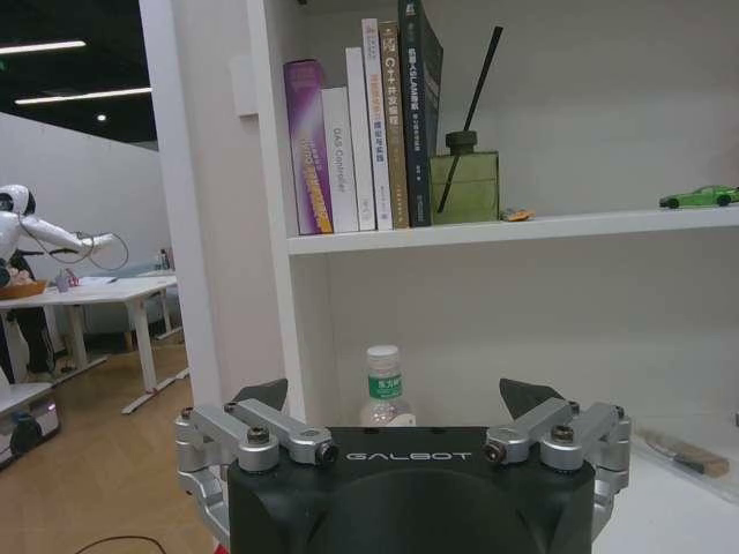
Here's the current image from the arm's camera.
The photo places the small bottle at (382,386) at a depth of 54.0 cm.
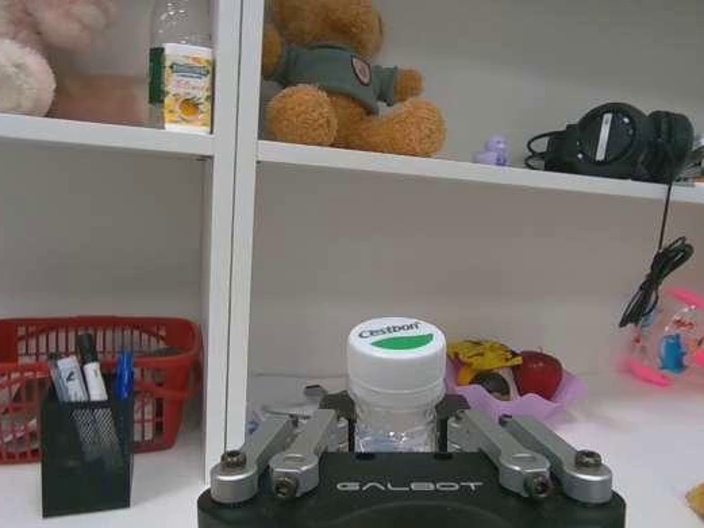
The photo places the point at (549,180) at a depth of 58.9 cm.
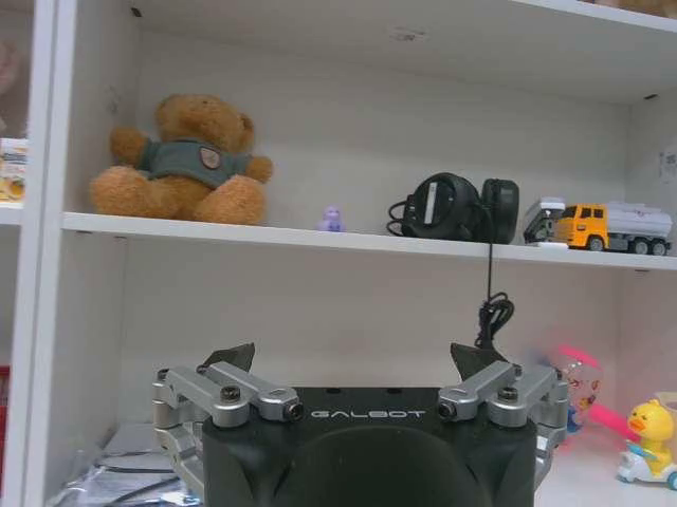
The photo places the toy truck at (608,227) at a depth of 69.2 cm.
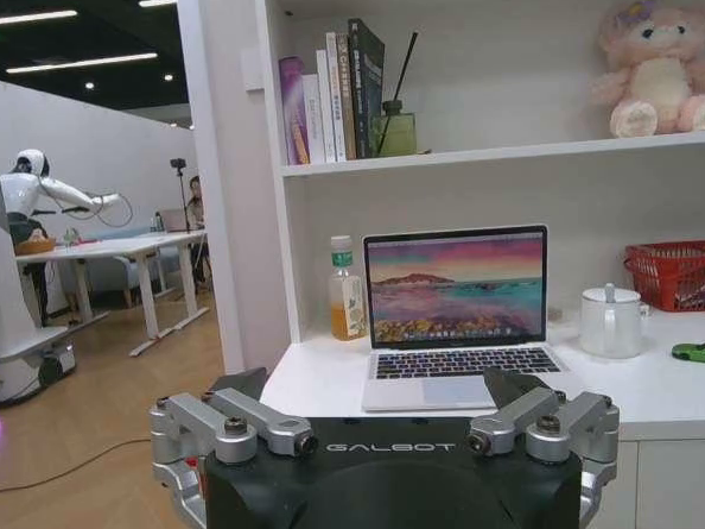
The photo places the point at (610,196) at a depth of 105.7 cm.
